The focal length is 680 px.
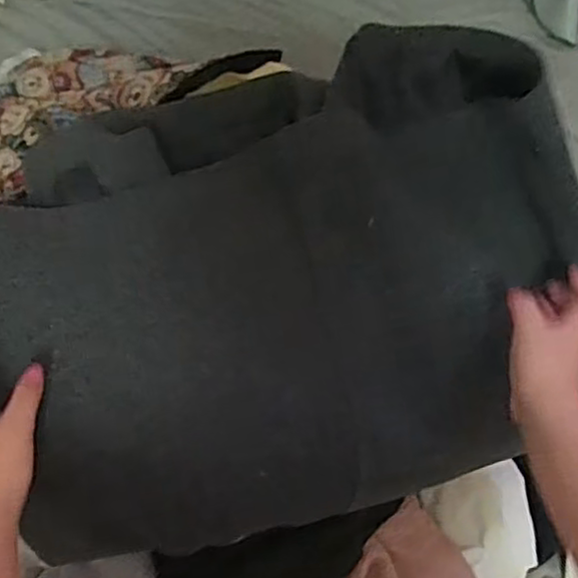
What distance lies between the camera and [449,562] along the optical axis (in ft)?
2.34

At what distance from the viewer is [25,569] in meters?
0.57

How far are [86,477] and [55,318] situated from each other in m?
0.13

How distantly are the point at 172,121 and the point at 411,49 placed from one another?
239mm

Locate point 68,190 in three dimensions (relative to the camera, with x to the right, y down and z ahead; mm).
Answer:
(-202, -84, 628)

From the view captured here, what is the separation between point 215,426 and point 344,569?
0.806 feet

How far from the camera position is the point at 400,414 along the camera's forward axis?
1.813 ft

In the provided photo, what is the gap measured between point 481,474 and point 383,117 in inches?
15.43

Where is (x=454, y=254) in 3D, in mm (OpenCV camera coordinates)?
(137, -23, 593)

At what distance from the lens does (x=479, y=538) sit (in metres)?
0.73

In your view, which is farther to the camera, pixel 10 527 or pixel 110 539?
pixel 110 539

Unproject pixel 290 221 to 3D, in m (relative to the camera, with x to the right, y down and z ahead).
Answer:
(-0.001, -0.050, 0.574)

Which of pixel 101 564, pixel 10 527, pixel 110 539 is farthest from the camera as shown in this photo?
pixel 101 564

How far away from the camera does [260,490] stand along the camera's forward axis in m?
0.50

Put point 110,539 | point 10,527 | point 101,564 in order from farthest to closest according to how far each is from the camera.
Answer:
point 101,564 → point 110,539 → point 10,527

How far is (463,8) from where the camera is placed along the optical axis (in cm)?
106.4

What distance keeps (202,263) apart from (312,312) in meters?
0.10

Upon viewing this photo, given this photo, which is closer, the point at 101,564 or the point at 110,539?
the point at 110,539

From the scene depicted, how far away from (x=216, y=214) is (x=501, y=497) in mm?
443

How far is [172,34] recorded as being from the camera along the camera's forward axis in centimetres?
105.5

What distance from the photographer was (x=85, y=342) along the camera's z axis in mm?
517

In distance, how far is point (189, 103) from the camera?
0.70 meters
